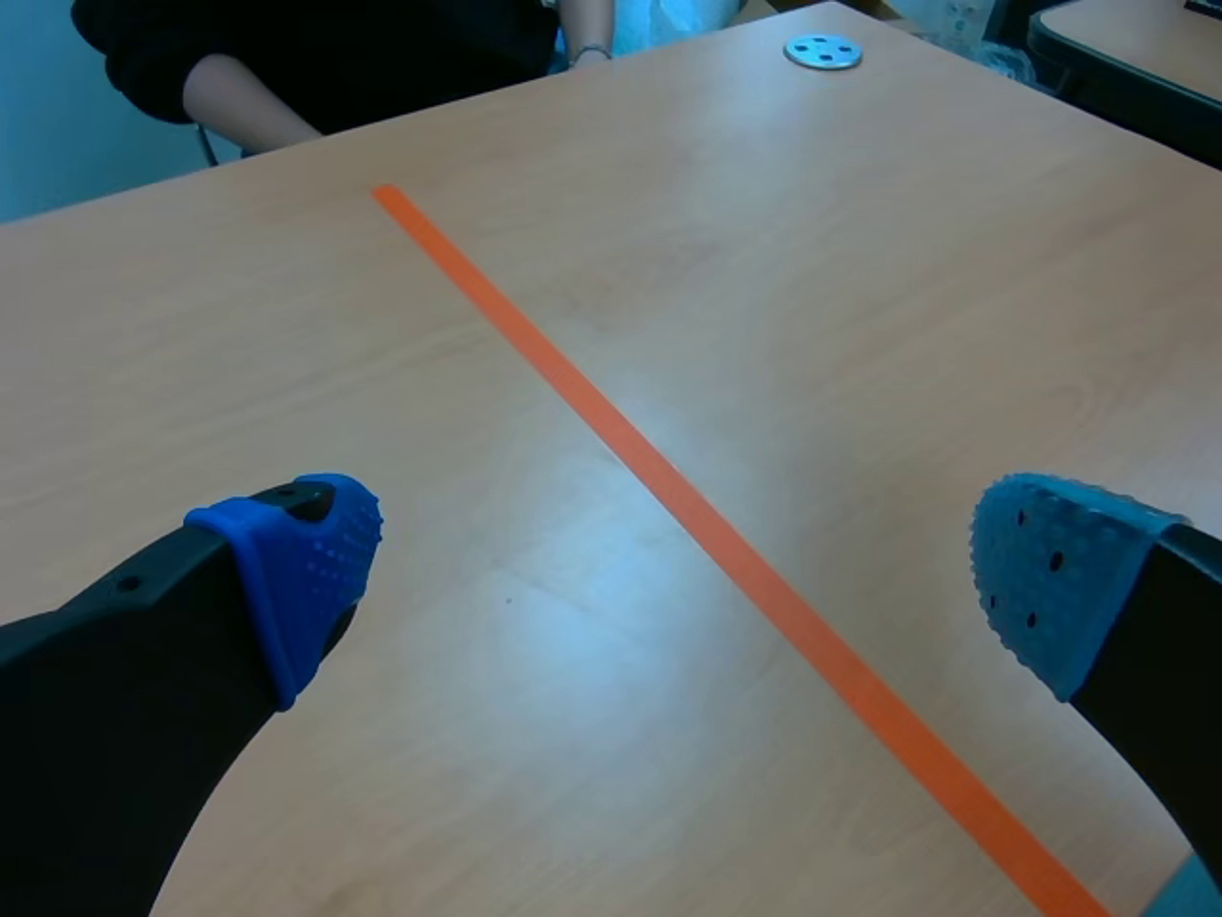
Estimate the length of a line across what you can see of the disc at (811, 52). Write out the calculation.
Real size ≈ 7.9 cm
Endpoints: (783, 52), (862, 52)
Size in pixels = 862 - 783 = 79 px
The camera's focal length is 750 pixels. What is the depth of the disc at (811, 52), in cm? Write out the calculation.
Depth = focal length × real size / size in pixels = 750 × 7.9 / 79 = 75.0 cm
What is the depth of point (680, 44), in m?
0.733
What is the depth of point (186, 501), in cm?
37.1
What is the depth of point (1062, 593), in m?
0.090
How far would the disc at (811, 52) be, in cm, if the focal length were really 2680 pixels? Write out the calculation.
Depth = focal length × real size / size in pixels = 2680 × 7.9 / 79 = 268.0 cm
